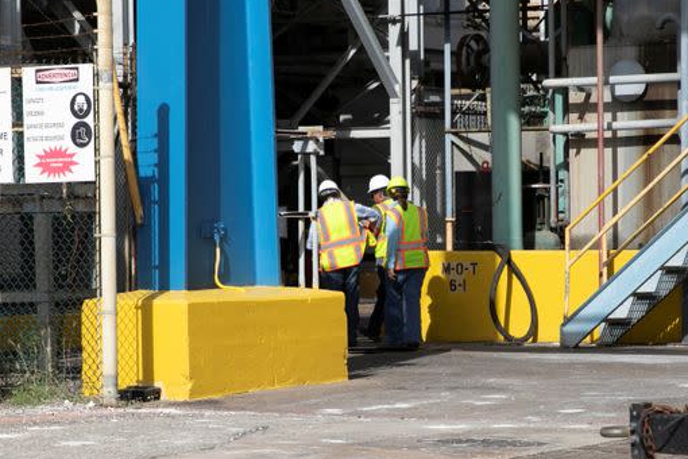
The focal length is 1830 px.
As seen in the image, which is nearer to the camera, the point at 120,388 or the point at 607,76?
the point at 120,388

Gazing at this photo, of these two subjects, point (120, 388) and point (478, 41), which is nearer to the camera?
point (120, 388)

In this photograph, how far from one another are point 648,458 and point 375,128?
79.0ft

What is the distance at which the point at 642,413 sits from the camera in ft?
24.3

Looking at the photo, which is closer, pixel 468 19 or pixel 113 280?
pixel 113 280

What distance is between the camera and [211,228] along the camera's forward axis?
15.4m

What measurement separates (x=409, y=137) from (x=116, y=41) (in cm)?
541

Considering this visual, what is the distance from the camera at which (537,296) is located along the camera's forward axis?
20.3m

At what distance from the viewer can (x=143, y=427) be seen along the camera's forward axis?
12.5 metres

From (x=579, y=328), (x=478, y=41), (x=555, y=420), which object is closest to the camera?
(x=555, y=420)

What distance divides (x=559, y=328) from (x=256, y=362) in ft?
19.4

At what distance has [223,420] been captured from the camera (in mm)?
12865

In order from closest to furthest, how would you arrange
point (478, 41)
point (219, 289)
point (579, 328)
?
1. point (219, 289)
2. point (579, 328)
3. point (478, 41)

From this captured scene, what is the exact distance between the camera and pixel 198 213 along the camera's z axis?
1529cm

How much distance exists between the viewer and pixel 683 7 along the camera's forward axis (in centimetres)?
2005

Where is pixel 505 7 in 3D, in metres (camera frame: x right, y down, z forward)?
(1.93, -2.65, 21.98)

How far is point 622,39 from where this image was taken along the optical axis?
2206 centimetres

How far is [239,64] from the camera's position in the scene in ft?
51.7

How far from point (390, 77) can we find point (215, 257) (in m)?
15.3

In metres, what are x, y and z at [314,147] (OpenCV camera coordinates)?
(-0.36, -1.02, 22.85)

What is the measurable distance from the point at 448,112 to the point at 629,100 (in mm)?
4919

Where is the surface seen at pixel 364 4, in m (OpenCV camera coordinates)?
(0.39, -4.18, 34.14)

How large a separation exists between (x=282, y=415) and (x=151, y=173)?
2.82m
